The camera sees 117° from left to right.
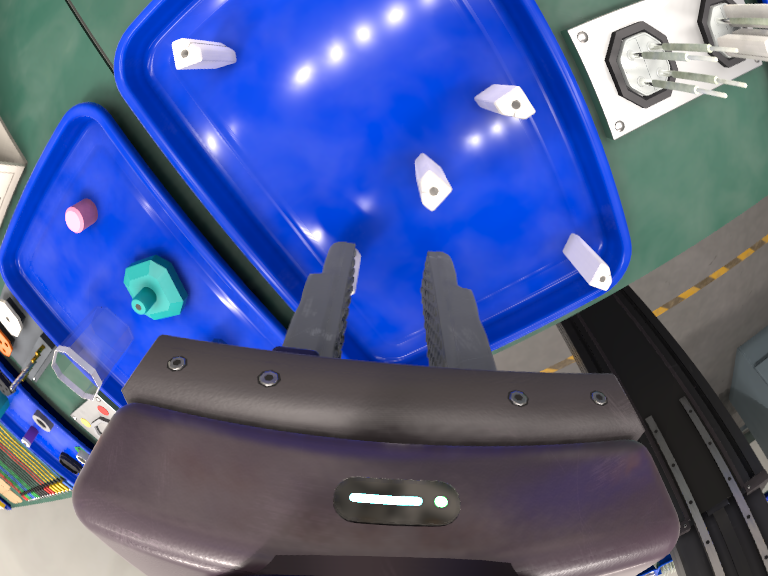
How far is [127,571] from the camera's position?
1.465m

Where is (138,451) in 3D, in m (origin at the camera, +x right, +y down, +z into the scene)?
(-0.041, 0.027, 0.049)

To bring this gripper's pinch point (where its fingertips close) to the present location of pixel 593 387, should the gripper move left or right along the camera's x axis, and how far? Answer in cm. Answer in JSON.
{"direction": "right", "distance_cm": 4.6}

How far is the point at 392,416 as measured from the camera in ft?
0.215

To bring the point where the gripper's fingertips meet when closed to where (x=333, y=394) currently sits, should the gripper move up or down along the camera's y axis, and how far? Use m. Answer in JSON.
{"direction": "down", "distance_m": 0.029}

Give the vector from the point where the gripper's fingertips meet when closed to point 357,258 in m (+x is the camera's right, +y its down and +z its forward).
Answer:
(-0.018, -0.008, 0.058)

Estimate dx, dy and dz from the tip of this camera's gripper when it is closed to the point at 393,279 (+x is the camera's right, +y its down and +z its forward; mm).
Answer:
(4, 4, 76)

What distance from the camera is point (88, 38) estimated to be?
15.2cm

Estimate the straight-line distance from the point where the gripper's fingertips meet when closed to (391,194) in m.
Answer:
0.065

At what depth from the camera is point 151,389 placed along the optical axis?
0.062m

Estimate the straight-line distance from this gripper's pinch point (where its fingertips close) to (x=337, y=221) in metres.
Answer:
0.071

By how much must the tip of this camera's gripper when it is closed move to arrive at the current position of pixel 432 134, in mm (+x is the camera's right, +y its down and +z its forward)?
(24, -74, 28)

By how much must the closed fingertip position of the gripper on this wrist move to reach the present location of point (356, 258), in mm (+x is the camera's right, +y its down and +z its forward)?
(-18, -8, 56)

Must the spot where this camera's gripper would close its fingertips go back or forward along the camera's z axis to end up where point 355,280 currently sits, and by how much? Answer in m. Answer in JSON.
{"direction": "forward", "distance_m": 0.039}

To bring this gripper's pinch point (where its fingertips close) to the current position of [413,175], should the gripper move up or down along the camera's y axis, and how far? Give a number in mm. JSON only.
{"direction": "up", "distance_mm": 54}

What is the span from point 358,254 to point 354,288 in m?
0.037

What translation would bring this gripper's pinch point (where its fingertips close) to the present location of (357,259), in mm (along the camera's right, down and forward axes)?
(-18, -8, 57)

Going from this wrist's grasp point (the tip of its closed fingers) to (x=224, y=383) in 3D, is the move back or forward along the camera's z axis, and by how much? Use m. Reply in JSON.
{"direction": "back", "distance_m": 0.096}
